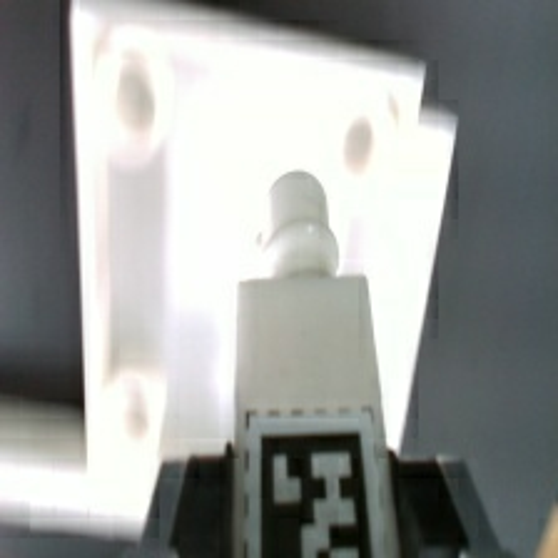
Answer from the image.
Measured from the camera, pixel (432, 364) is 0.27 m away.
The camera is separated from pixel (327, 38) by 0.21 m.
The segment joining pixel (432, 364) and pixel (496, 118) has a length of 0.10 m.
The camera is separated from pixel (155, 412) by 0.25 m.
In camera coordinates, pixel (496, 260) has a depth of 0.25 m.
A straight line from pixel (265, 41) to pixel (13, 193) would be 0.15 m long.
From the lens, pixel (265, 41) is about 0.21 m away.
